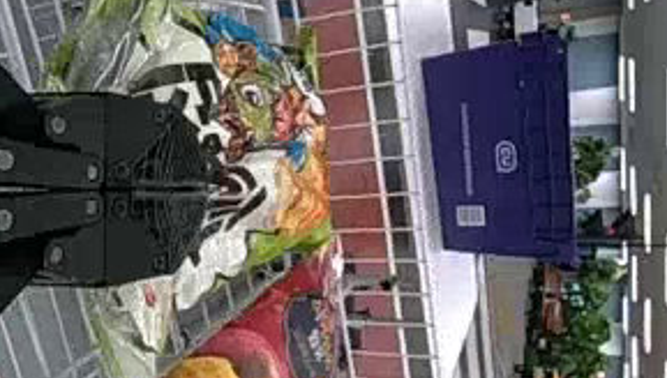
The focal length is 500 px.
> what is distance of pixel (495, 121) to the camera
Report lengths in centimeters. Digits only.
112.9
> What's the range from the camera to pixel (506, 197)? Report lengths in centimeters. Digits only.
116.5
> Tell me: pixel (261, 330) or pixel (469, 208), which is nearer the camera?
pixel (261, 330)
> Pixel (571, 250) is it farther from camera than pixel (451, 250)? (yes/no)
no
> I want to know how far pixel (481, 220) is from the camera. Report lengths in centimeters. Digits only.
121.1
> What is the true 3D distance from pixel (495, 121) to pixel (571, 250)? Report lengths in centimeters. Digits only.
34.3
